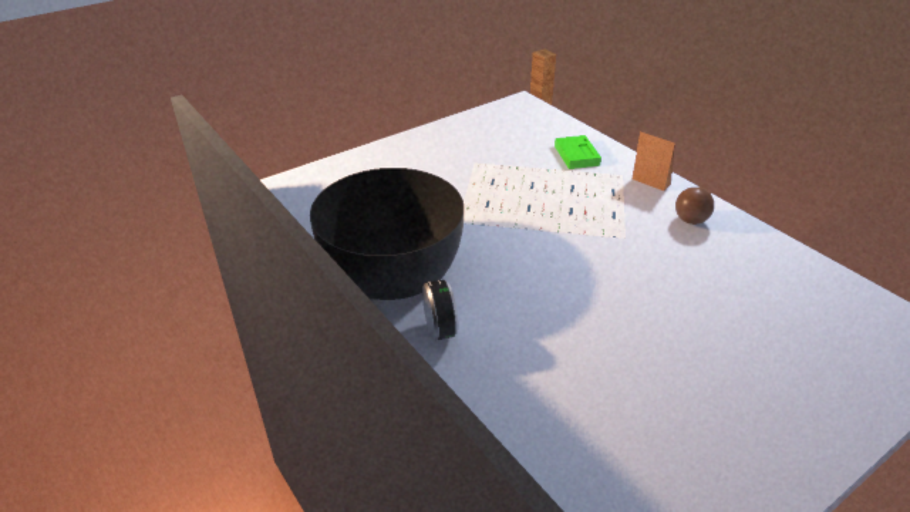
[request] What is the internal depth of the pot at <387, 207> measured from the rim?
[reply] 4 inches
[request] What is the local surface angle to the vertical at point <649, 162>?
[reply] 0°
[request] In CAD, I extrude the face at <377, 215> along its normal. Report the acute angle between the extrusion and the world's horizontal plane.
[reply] 22°
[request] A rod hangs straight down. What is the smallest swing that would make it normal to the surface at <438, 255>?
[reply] 85°
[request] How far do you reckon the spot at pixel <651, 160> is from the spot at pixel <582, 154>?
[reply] 6 inches
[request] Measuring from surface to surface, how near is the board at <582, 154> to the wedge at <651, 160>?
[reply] 3 inches
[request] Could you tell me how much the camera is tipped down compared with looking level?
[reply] 39°
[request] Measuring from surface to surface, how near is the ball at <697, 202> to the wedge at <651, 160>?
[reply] 3 inches
